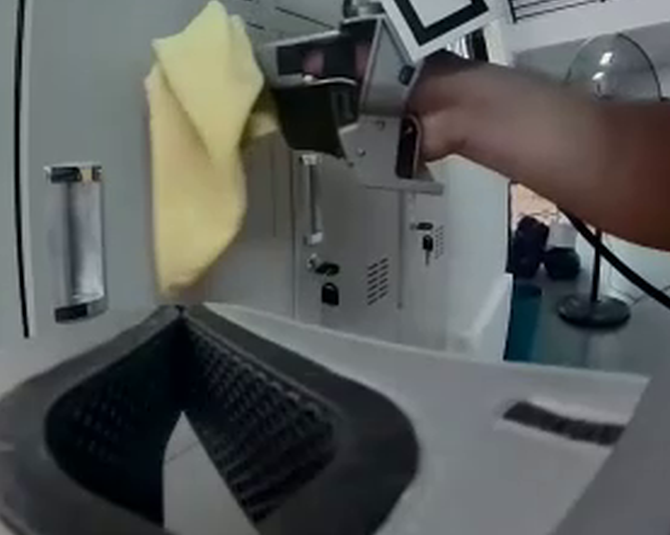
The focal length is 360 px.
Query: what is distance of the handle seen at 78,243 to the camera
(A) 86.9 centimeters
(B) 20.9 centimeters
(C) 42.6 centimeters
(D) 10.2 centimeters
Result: (B)
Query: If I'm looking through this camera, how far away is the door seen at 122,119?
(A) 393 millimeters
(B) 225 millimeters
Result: (B)
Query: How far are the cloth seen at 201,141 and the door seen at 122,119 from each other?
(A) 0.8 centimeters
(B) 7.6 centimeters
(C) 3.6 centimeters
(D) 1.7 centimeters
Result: (B)
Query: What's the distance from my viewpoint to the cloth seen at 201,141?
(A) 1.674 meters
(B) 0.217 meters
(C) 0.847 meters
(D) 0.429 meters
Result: (B)
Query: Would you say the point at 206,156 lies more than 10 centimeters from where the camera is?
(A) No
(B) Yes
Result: (B)
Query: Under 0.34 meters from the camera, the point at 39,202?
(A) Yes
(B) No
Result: (A)
